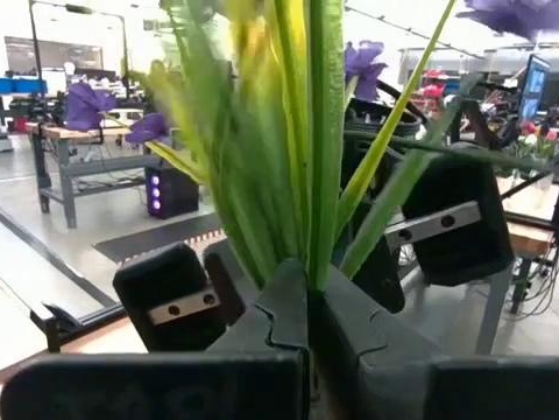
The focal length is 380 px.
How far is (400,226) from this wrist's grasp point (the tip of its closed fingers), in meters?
0.084

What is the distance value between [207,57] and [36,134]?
147.49 inches

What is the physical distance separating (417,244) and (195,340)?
126 mm

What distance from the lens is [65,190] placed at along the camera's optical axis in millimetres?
3075

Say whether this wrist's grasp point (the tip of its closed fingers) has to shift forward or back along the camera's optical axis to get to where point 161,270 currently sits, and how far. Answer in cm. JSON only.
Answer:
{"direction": "forward", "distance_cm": 7.8}

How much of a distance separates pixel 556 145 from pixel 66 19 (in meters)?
4.365

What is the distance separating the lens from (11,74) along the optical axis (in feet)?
14.348

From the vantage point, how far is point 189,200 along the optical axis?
346.2cm

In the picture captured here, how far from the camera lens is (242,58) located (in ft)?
0.335

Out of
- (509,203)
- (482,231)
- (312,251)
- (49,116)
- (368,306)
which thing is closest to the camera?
(368,306)

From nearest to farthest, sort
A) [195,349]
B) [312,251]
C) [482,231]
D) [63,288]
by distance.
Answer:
[312,251] → [482,231] → [195,349] → [63,288]

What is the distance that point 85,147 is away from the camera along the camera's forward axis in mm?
3230

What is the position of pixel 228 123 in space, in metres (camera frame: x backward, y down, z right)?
(-0.108, -0.025, -0.015)

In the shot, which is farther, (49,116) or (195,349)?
(49,116)

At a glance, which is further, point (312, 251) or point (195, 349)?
point (195, 349)

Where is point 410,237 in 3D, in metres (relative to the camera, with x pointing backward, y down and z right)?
(-0.178, 0.013, 0.061)

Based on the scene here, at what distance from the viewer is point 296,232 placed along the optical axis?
0.355ft

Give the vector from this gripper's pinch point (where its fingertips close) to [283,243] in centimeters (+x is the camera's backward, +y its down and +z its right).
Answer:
(-0.1, -1.0, -0.8)

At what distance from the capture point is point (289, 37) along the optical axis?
3.68 inches

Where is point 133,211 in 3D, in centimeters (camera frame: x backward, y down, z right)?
(-349.5, 1.6, -136.2)

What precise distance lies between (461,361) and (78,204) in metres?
4.063

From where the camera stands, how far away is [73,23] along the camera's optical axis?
12.659 feet

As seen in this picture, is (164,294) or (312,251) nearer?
(312,251)

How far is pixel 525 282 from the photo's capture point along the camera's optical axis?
2.272 m

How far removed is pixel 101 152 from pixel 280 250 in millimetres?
3556

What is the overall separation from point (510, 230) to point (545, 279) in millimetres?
1642

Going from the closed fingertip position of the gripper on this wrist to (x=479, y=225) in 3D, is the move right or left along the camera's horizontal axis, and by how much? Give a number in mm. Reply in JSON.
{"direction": "right", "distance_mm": 83}
